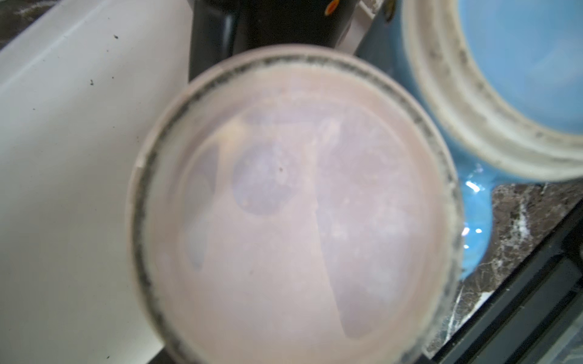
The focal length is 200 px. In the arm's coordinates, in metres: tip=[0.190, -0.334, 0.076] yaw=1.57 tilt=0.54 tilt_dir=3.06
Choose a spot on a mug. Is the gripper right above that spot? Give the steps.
Mug: pixel (486, 61)
Spot straight below the gripper: (282, 259)
Gap right in the picture ~ 0.048 m
Gap up in the picture ~ 0.075 m
Picture right, in the arm's axes = (cos(yaw), sin(yaw)) = (cos(1.57), sin(1.57)) = (0.001, 1.000)
Picture up, in the arm's axes = (-sin(yaw), cos(yaw)) = (-1.000, 0.001)
Move = gap right * picture right + gap up * picture up = 0.048 * (0.001, 1.000) + 0.075 * (-1.000, 0.001) = (-0.075, 0.048) m
Goal = tip + move = (0.190, -0.334) + (-0.075, 0.048) = (0.115, -0.286) m
Distance to move = sqrt((-0.075)**2 + 0.048**2) = 0.089 m
Lined up (within 0.02 m)? 0.089 >= 0.02, so no
